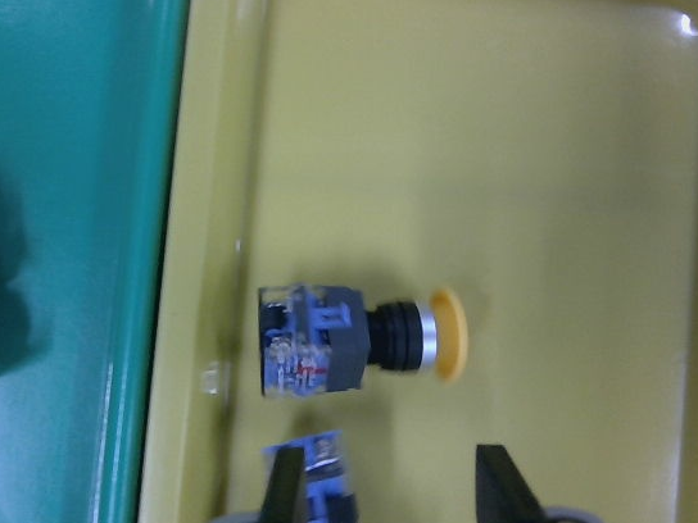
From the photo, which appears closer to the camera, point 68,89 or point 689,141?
point 68,89

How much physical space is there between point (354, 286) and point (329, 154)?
57 mm

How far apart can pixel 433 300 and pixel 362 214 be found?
0.158 ft

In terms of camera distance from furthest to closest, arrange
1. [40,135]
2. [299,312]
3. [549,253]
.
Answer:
[549,253], [40,135], [299,312]

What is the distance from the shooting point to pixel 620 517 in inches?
10.35

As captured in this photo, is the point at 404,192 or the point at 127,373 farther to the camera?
the point at 404,192

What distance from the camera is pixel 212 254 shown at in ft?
0.742

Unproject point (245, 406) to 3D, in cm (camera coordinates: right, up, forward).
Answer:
(-4.3, -6.1, 24.8)

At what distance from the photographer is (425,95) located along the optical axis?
259 mm

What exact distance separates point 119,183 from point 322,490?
0.145 meters

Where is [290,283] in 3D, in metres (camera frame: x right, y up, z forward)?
(-0.025, -0.009, 0.251)

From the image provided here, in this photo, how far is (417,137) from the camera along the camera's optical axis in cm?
25.9

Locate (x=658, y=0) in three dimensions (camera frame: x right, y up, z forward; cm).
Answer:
(14.1, 11.9, 27.2)

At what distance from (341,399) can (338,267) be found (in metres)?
0.056

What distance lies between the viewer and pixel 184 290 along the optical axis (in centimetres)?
22.0

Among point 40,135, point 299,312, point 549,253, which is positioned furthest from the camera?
point 549,253

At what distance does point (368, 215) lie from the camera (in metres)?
0.255

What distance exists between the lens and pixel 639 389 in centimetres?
26.5

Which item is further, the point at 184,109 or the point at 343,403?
the point at 343,403

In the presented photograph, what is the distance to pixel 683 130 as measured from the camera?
0.889ft

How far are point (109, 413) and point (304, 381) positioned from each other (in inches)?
3.16

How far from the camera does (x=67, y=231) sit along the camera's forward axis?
0.242 meters

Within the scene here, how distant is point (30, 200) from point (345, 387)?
14.8 cm
